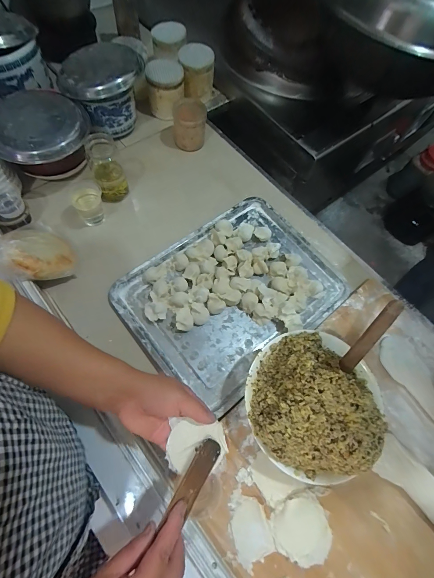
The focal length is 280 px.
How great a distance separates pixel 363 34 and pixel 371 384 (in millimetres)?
734

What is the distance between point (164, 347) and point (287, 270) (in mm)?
313

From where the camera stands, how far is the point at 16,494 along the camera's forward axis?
0.247 m

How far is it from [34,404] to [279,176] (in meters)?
0.845

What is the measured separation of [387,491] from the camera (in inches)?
18.41

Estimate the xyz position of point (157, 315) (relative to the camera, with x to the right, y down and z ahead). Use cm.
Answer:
(-11.5, 5.1, 54.5)

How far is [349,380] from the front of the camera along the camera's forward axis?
1.224ft

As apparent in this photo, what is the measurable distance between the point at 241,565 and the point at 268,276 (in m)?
0.491

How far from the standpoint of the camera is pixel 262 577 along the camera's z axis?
405 millimetres

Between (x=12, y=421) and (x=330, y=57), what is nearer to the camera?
(x=12, y=421)

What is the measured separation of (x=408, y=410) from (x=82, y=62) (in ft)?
3.381

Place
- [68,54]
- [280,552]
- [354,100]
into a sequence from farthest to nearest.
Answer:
[354,100], [68,54], [280,552]

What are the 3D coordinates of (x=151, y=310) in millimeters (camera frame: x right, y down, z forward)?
(-128, 41, 548)

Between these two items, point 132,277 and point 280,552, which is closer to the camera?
point 280,552

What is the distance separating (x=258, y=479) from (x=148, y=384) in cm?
27.2

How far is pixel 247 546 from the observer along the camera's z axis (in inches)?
16.42

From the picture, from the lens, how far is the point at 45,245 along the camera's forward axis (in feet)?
1.733

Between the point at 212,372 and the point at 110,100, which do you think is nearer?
the point at 212,372

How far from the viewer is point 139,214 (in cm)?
68.7

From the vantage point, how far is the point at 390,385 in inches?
20.96

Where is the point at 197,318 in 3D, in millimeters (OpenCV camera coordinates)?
(-38, 58, 558)

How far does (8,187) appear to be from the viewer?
22.84 inches

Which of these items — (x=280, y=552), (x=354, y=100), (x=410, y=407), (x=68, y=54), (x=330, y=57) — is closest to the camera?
(x=280, y=552)
